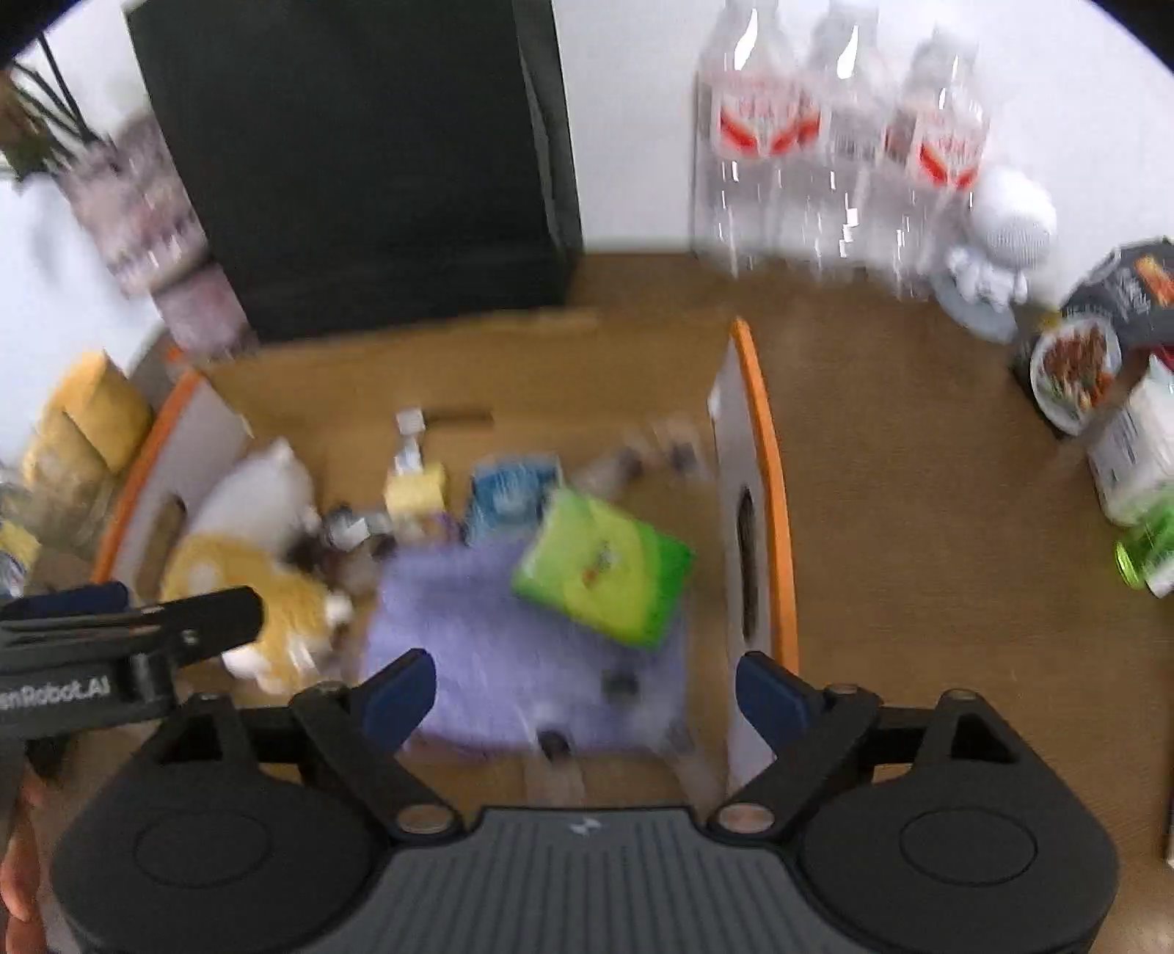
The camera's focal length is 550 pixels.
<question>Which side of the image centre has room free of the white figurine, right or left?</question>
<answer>left</answer>
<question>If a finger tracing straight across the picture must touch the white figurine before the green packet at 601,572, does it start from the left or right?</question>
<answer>right</answer>
